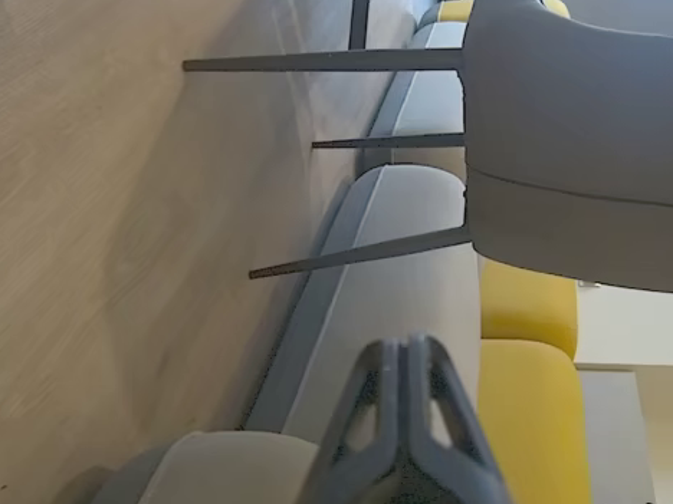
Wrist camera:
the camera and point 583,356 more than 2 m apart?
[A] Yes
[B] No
[A]
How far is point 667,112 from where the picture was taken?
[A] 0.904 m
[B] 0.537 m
[A]
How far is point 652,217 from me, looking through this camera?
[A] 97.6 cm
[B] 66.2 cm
[A]
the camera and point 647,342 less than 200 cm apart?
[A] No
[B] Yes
[A]
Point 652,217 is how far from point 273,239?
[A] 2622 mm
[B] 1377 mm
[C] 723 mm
[C]
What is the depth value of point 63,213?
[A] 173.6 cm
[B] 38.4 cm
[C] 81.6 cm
[C]
